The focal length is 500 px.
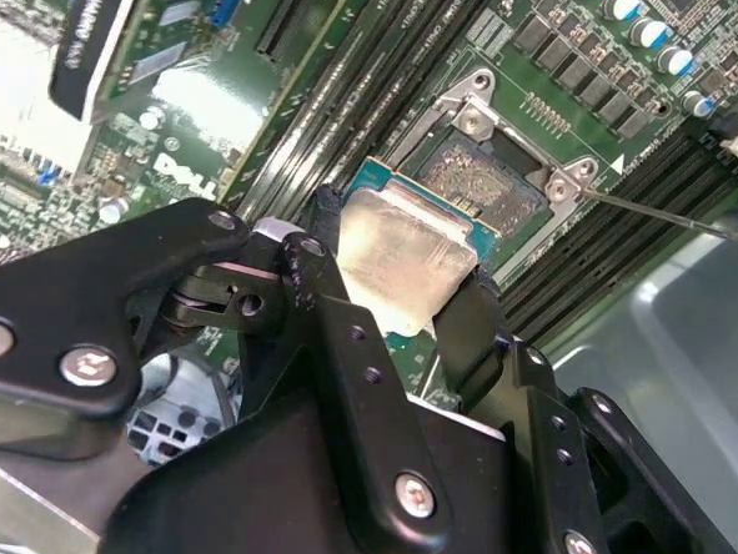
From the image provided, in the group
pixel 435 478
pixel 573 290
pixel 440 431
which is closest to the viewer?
pixel 435 478

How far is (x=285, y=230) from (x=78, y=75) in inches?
2.32

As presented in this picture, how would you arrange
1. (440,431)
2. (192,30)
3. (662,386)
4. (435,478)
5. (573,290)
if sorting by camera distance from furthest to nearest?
(573,290), (662,386), (192,30), (440,431), (435,478)

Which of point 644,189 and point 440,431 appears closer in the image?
point 440,431

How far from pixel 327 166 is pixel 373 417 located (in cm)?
14.2

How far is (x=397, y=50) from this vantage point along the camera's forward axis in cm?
17.2

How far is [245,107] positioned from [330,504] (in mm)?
159

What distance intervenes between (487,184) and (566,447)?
0.425 ft

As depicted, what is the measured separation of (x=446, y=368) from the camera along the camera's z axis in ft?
0.451

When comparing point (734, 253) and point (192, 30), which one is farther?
point (734, 253)

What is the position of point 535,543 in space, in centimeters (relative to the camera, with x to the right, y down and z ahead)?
(2.3, 3.6, 6.7)

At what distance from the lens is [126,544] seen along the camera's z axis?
0.049 m

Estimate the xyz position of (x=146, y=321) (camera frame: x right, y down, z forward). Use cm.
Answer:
(-4.0, 0.8, 8.8)

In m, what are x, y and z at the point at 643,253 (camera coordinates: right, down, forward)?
(0.119, -0.010, 0.214)

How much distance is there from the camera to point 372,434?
67mm

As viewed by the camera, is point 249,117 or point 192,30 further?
point 249,117

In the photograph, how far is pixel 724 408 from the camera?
17.2 cm

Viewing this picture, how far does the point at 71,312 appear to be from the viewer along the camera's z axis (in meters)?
0.065

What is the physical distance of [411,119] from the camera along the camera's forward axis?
18.6 cm

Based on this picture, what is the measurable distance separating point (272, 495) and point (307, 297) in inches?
1.64

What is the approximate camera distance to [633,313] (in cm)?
22.4

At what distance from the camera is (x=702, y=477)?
0.165 m

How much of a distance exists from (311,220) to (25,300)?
0.079 meters
